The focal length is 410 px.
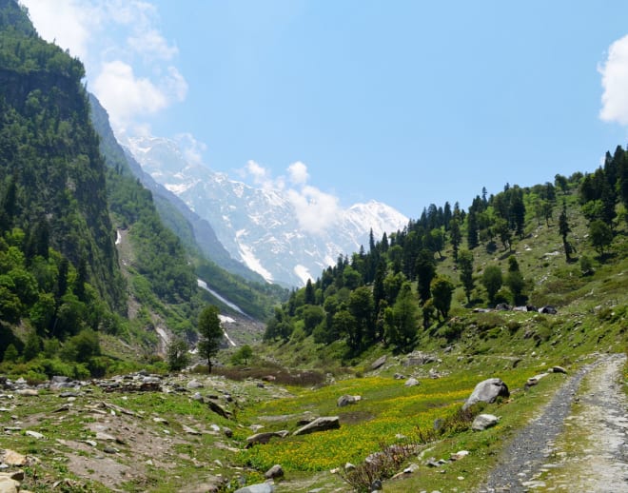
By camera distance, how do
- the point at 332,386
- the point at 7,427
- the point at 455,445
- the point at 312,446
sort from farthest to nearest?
the point at 332,386 → the point at 312,446 → the point at 7,427 → the point at 455,445

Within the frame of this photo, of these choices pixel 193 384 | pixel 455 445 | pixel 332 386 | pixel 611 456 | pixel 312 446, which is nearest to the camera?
pixel 611 456

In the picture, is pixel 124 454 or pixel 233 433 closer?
pixel 124 454

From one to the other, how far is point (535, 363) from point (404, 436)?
35213 mm

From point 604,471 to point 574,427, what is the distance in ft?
21.2

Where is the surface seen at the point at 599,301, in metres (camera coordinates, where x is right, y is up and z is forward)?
(52.73, -10.09, 76.19)

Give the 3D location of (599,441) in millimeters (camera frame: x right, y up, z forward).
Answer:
(10690, -7275, 15445)

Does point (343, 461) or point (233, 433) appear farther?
point (233, 433)

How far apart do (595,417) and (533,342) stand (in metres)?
45.5

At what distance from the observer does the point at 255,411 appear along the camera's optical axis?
150ft

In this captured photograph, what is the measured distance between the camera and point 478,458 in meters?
15.1

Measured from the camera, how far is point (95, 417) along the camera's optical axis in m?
24.3

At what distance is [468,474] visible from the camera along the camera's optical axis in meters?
13.6

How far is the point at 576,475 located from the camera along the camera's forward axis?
39.5ft

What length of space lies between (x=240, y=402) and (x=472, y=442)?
37.7 m

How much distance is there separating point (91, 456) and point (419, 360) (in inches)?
2738

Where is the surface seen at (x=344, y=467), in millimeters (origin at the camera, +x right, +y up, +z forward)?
(1456, -10417, 19453)

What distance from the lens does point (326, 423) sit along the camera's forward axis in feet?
105

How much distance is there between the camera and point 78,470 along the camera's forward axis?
16.7m

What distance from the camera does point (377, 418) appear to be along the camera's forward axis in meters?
34.1

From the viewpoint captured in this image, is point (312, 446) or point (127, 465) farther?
point (312, 446)

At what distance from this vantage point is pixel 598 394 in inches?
961

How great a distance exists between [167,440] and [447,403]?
73.2ft
